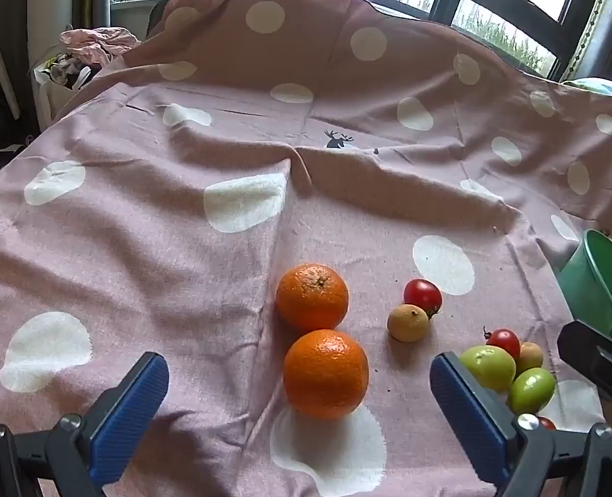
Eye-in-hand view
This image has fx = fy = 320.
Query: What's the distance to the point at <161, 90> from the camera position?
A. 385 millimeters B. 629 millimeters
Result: A
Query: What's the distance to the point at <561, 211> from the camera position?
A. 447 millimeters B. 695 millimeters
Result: A
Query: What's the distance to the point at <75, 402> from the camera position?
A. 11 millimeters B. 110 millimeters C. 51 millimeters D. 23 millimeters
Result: B
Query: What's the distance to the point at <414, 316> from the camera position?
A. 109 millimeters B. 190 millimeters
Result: B
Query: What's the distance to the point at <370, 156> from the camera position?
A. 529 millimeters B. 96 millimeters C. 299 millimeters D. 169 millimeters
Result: C
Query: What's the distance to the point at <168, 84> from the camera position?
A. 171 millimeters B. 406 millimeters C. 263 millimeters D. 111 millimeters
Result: B
